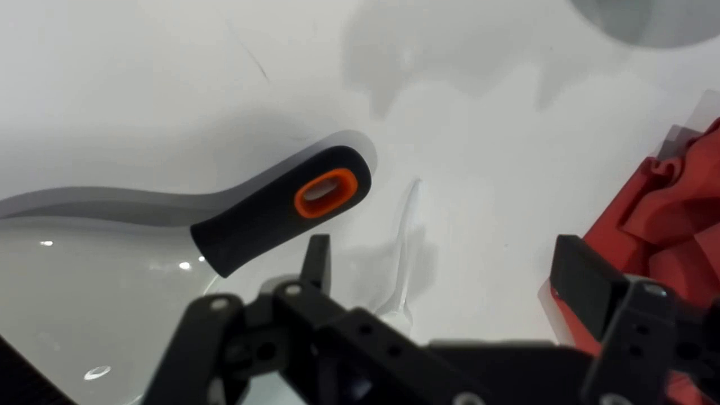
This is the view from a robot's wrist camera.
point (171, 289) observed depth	22.5 centimetres
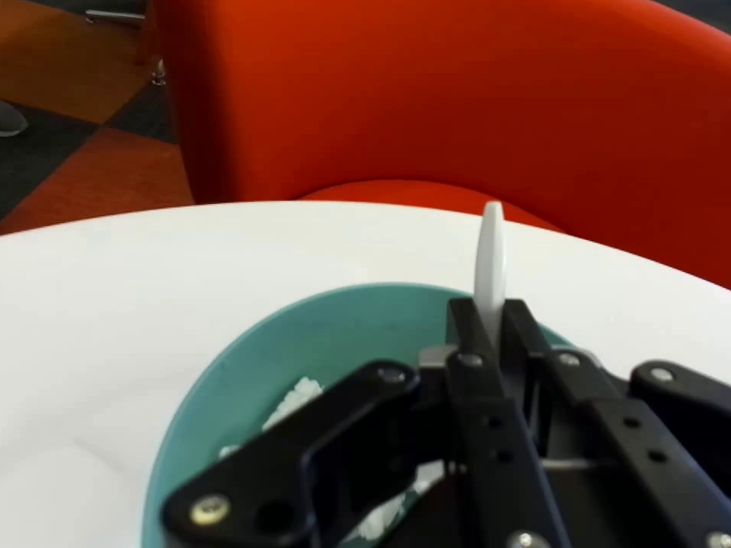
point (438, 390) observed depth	12.4 centimetres
